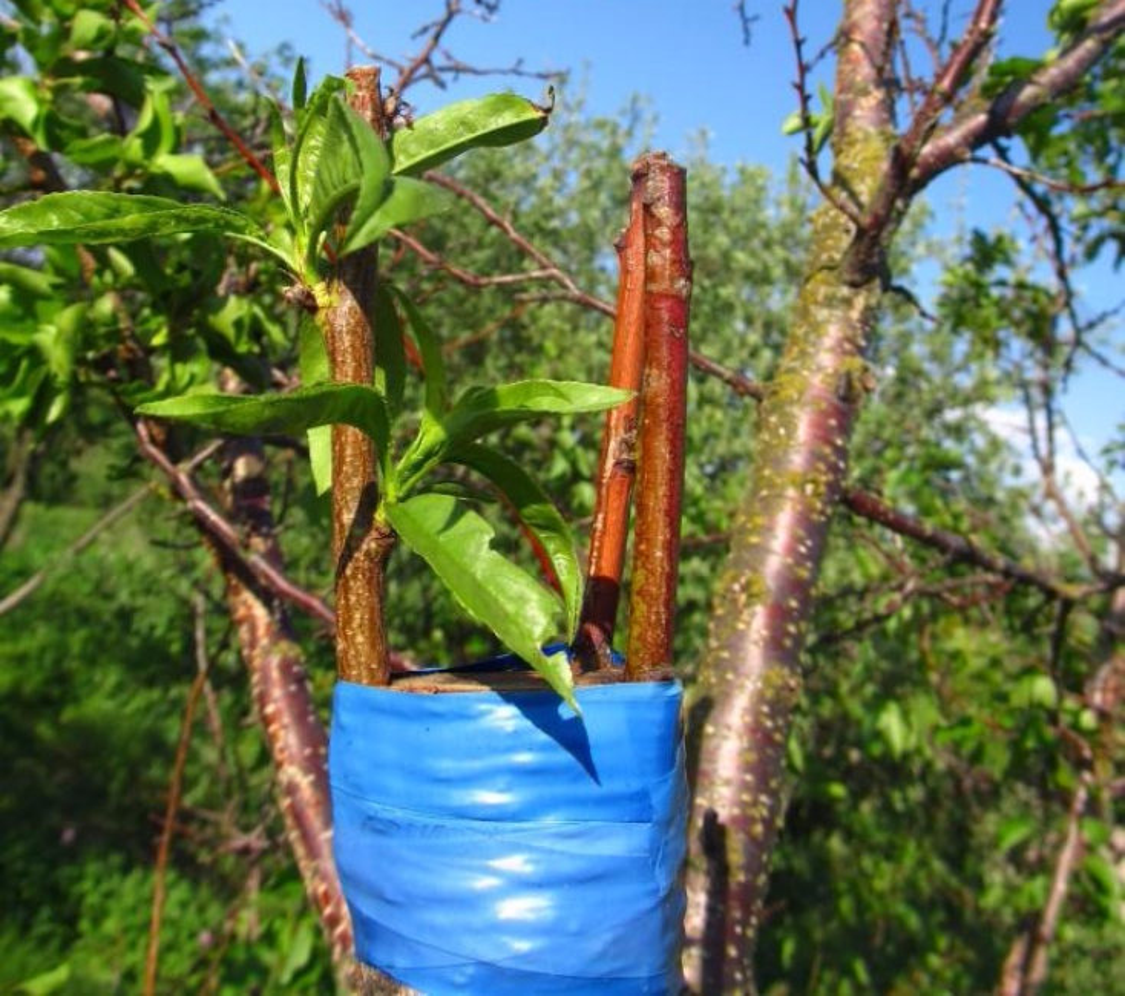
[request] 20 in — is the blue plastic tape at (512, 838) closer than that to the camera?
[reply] yep
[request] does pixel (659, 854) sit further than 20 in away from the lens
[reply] nope
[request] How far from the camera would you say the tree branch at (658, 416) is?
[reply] 10.5 in
